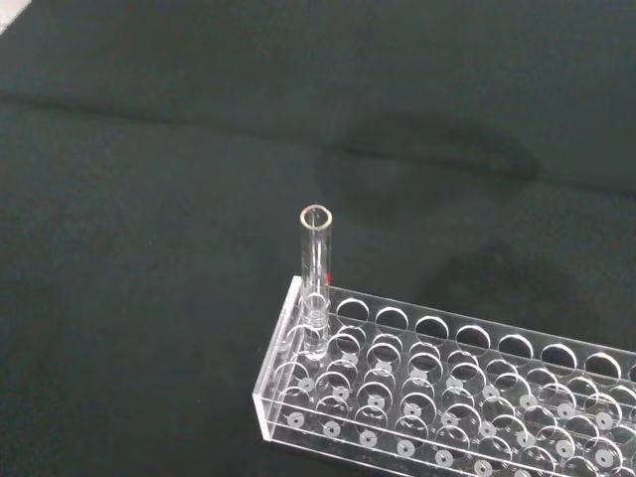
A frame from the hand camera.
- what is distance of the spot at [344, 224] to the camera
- about 19.7in
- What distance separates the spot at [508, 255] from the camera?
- about 18.8in
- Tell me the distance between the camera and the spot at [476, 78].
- about 24.0in
